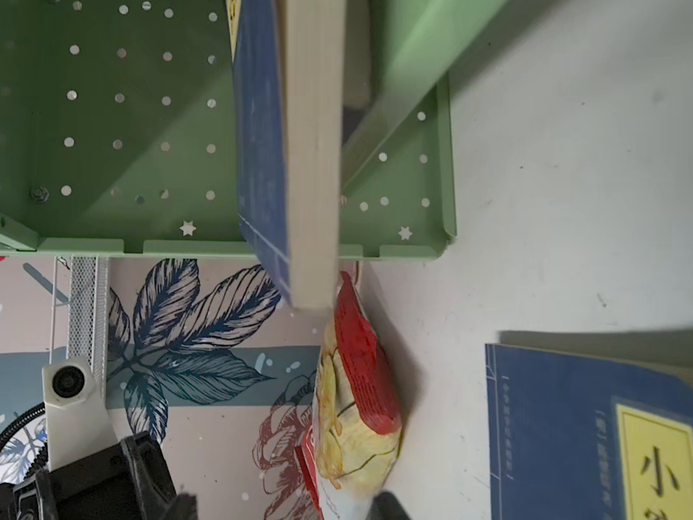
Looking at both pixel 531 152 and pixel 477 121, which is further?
pixel 477 121

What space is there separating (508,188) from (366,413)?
197 mm

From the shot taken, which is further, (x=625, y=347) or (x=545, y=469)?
(x=545, y=469)

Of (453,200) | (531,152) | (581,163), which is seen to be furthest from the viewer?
(453,200)

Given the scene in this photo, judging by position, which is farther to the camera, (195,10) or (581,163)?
(195,10)

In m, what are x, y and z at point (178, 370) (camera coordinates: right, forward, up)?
(-0.256, 0.617, -0.157)

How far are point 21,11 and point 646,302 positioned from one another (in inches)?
13.58

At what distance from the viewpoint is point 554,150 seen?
22.2 centimetres

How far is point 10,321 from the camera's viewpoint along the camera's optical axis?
0.557 m

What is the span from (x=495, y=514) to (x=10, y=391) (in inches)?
25.28

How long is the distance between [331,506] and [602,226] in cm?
34.9

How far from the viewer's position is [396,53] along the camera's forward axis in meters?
0.084

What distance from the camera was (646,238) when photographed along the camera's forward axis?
178 mm

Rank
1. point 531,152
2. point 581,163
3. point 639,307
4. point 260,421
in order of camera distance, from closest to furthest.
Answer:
point 639,307, point 581,163, point 531,152, point 260,421

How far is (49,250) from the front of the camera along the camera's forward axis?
0.753ft

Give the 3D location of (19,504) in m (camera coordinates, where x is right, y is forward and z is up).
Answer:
(-0.203, 0.236, -0.142)

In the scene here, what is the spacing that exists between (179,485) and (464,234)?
55.8 centimetres

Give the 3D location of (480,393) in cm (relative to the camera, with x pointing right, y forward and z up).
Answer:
(7.8, 27.5, -7.6)

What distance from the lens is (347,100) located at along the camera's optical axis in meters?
0.095

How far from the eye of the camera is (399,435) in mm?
366

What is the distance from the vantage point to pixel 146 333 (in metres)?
0.608

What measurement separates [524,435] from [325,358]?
0.253 metres

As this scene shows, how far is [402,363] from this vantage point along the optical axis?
1.256 ft
